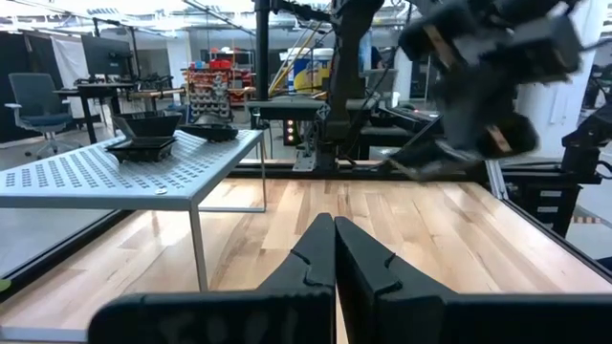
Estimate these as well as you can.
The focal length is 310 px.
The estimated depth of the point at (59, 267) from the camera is 442 millimetres.
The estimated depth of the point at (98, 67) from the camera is 3235 millimetres.
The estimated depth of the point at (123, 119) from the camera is 451 millimetres.
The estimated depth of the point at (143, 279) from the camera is 416 millimetres.
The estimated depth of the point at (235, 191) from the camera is 725 millimetres.
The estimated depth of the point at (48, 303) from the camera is 373 millimetres.
